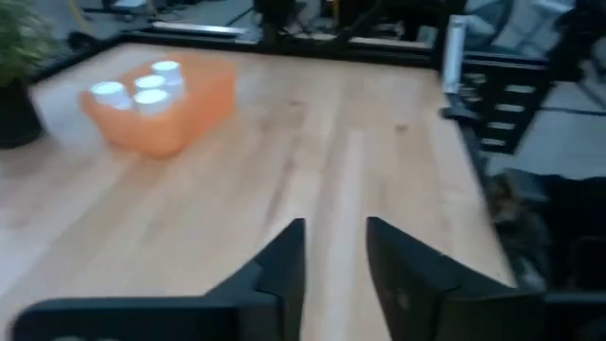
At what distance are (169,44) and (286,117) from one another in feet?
1.374

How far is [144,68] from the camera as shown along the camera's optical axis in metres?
0.464

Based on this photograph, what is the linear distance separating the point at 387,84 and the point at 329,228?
1.222 ft

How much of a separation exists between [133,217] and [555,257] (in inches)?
16.10

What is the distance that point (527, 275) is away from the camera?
0.269 meters

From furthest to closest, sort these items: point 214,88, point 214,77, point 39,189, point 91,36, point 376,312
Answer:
point 91,36, point 214,77, point 214,88, point 39,189, point 376,312

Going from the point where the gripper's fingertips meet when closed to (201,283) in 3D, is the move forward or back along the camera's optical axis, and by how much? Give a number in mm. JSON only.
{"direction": "forward", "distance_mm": 158}

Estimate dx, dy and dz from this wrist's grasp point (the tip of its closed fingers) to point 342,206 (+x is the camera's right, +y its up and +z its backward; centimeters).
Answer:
(3.1, -1.8, -23.5)

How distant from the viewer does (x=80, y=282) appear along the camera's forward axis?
26.4 cm

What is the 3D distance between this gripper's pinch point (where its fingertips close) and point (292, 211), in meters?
0.228

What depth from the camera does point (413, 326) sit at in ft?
0.230

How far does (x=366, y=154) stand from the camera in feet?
1.364

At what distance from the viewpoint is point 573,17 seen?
54.7 centimetres

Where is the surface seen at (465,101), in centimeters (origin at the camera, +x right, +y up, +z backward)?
(34.5, 15.4, -65.7)

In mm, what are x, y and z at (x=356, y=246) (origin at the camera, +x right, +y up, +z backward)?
(51, -73, -304)

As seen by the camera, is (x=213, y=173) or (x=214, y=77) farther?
(x=214, y=77)

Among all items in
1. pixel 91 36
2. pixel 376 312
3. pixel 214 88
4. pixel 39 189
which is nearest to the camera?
pixel 376 312

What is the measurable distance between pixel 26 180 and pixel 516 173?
0.543 metres

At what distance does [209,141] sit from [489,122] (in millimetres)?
599

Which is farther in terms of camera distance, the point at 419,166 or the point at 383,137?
the point at 383,137

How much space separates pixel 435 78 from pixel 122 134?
0.566 m

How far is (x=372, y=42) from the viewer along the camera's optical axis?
0.711 meters

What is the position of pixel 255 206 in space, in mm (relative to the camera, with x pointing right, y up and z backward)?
(-56, -36, -339)

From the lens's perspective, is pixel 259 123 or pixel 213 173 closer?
pixel 213 173

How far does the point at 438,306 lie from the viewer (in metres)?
0.058

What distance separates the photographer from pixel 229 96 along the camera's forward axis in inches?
18.95

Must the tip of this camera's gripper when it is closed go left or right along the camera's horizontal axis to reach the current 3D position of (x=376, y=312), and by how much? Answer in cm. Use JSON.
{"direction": "right", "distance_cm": 4.9}
